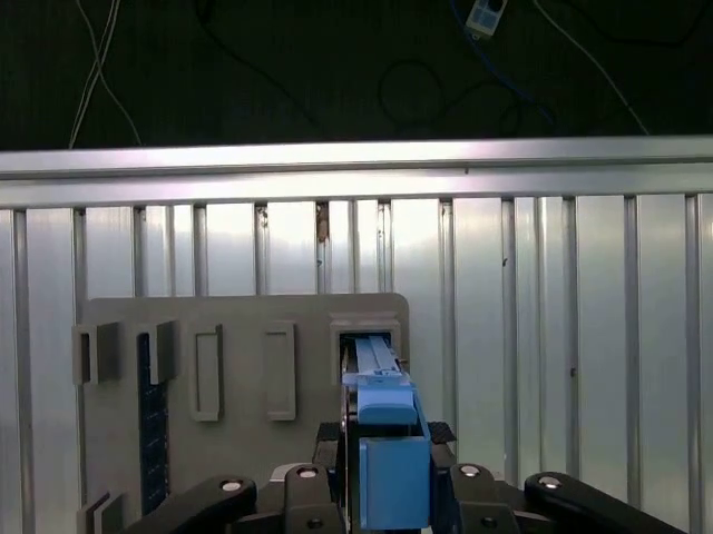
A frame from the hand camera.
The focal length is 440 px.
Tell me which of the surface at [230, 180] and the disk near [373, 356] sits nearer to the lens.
The disk near [373, 356].
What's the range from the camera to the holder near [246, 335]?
0.272 m.
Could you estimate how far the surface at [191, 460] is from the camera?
0.274 m.
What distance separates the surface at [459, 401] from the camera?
0.280 m.
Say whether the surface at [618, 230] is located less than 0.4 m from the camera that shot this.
Yes.
